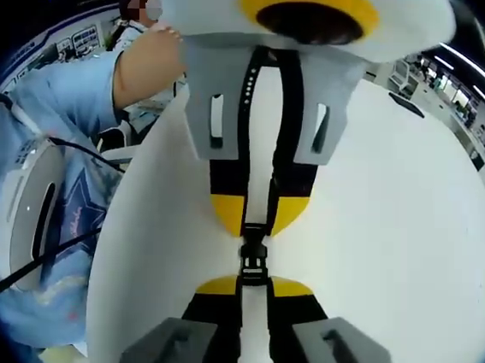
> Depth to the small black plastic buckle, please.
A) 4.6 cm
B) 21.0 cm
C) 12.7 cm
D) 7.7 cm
C
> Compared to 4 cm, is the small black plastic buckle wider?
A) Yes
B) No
B
